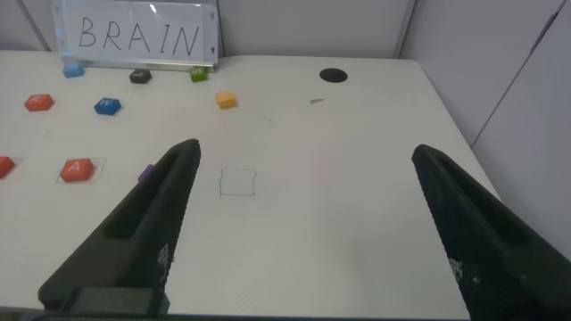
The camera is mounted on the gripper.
Which object has the greater depth, the spot at pixel column 286, row 306 or the empty drawn square @ column 237, row 182? The empty drawn square @ column 237, row 182
Which sits further from the lens, the spot at pixel column 359, row 94 or the spot at pixel column 479, row 67? The spot at pixel column 359, row 94
Camera distance of the spot at pixel column 318, row 31? I need it in centimetres. No need to be exact. 64 cm
Hey, which is nearer the camera, the spot at pixel column 566, row 234 or the spot at pixel column 177, row 20? The spot at pixel column 566, row 234
depth of the spot at pixel column 102, row 289
I need it in centimetres. No need to be exact. 6 cm
How far is the empty drawn square @ column 237, row 182 away from the spot at pixel column 359, row 94? I need it in centimetres. No need to be exact. 31 cm
